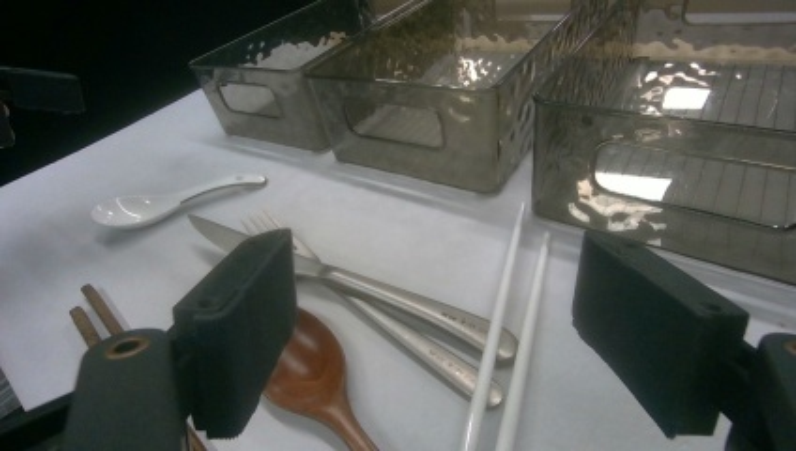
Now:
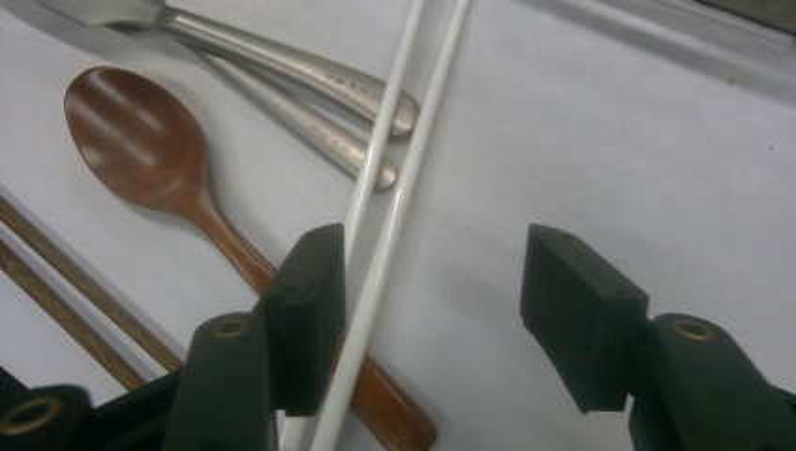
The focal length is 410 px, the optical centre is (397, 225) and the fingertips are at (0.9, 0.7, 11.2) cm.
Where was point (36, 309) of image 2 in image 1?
out of view
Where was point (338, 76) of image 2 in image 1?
[452, 314]
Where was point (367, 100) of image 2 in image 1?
[474, 333]
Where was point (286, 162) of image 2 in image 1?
[406, 381]
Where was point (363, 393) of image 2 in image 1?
out of view
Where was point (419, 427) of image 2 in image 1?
out of view
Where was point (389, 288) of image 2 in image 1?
out of view
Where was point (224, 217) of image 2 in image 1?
[356, 423]
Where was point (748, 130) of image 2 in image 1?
out of view
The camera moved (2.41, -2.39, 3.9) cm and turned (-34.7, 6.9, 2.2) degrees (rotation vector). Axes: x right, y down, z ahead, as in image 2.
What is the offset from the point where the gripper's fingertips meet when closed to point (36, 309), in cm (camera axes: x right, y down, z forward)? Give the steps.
In image 1: out of view, so can't triangulate
Depth ~ 15.4 cm
Right of the camera = (x - centre x) * depth / focal length = (36 - 397) * 15.4 / 410 = -13.6 cm
Down from the camera = (y - centre y) * depth / focal length = (309 - 225) * 15.4 / 410 = 3.2 cm
From the fingertips = (right, down, depth) - fingertips = (-13.6, 3.2, 15.4) - (0.9, 0.7, 11.2) = (-14.5, 2.5, 4.2) cm
Would the fingertips close on that exact spot? no
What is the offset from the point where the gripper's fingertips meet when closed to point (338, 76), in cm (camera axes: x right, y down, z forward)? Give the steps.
In image 1: (452, 314)
Lens distortion: small
With the camera's turn undone = (452, 314) rotated by (34.7, -6.9, -2.2) degrees = (401, 54)
Parallax in x = 401 - 338 = 63 px
Pixels from centre = 401 - 397 = 4 px
Depth = (focal length * move right - pixels from centre * move ahead) / parallax = (410 * 2.41 - 4 * 3.9) / 63 = (988.1 - 15.6) / 63 = 972.5 / 63 = 15.4 cm
Right of the camera = (x - centre x) * depth / focal length = (338 - 397) * 15.4 / 410 = -2.2 cm
Down from the camera = (y - centre y) * depth / focal length = (76 - 225) * 15.4 / 410 = -5.6 cm
From the fingertips = (right, down, depth) - fingertips = (-2.2, -5.6, 15.4) - (0.9, 0.7, 11.2) = (-3.1, -6.3, 4.2) cm
Would the fingertips close on that exact spot? no
